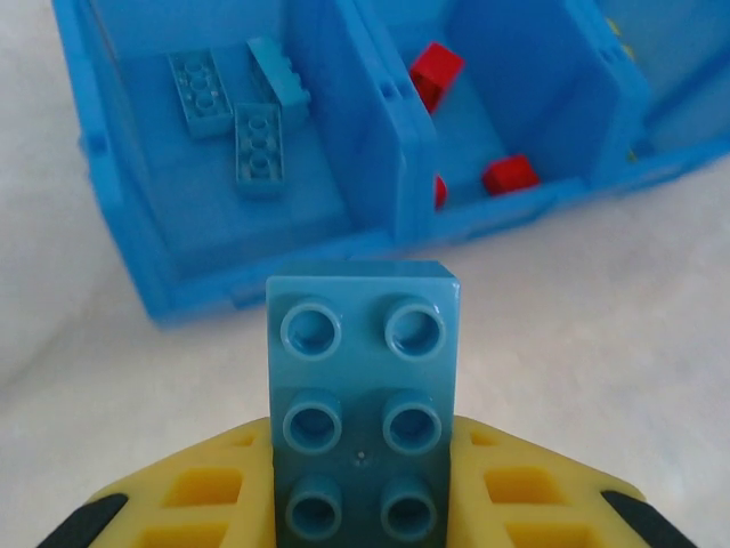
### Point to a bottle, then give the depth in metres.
I can't answer that: there isn't a bottle in the photo.

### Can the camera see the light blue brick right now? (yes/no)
Yes

